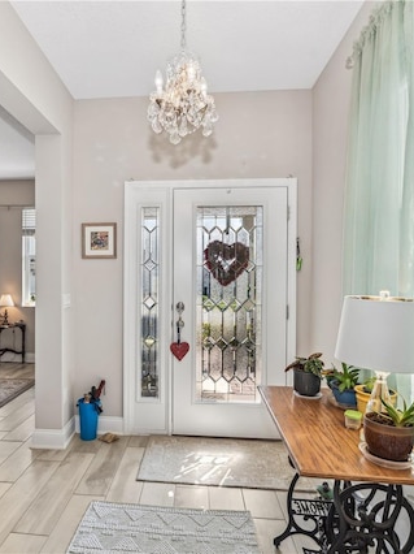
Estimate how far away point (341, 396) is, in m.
1.760
